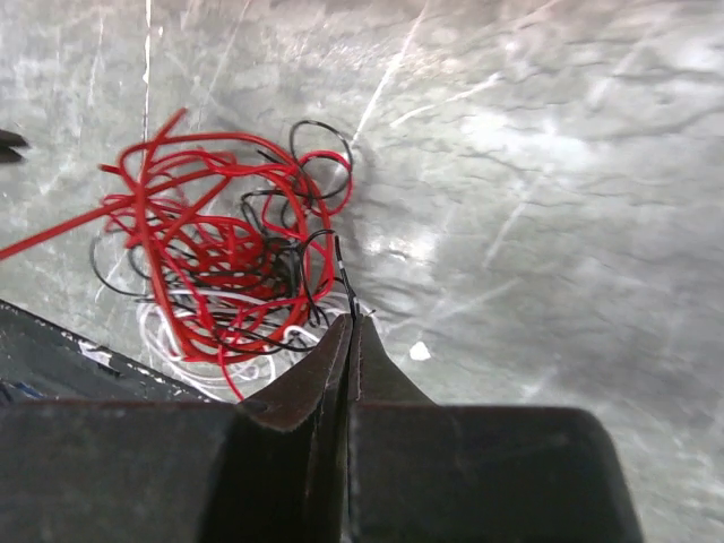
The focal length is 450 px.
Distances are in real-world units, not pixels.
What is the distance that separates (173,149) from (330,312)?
0.12 meters

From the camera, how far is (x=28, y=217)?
29.1 cm

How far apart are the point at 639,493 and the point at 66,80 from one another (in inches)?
14.02

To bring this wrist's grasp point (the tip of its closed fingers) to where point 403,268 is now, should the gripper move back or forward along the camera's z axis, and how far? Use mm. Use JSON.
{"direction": "forward", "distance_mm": 50}

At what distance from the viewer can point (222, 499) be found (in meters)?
0.03

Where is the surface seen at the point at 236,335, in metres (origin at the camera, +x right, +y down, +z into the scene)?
(-0.064, 0.032, 0.213)

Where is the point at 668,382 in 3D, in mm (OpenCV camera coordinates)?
(115, 44, 169)

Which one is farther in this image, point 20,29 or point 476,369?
point 20,29

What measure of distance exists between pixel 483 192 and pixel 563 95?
1.77 inches

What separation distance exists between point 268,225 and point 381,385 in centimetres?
14.7

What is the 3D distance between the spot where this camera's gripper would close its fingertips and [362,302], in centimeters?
6.2

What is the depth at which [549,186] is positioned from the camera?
0.17m

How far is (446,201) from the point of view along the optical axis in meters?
0.19

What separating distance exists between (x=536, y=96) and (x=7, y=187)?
329 millimetres

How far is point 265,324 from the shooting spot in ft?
0.74

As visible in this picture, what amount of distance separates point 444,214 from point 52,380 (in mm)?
309

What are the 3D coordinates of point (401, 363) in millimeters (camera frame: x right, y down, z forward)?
(14, 45, 211)

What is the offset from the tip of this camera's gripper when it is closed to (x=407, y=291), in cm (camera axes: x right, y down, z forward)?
(2.2, -0.8, 5.2)

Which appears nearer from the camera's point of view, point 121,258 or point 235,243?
point 235,243

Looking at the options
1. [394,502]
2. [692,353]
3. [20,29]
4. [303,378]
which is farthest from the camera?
[20,29]

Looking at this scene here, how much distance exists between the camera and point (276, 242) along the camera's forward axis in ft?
0.71

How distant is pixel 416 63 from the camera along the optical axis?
0.18 meters

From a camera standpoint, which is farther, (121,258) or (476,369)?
(121,258)

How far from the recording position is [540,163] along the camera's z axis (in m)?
0.17

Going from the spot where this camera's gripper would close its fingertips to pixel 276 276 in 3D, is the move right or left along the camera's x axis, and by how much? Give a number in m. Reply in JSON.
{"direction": "left", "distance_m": 0.041}

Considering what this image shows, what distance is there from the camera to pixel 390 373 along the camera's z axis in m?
0.09

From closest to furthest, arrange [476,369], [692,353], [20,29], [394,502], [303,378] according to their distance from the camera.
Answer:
[394,502]
[303,378]
[692,353]
[476,369]
[20,29]
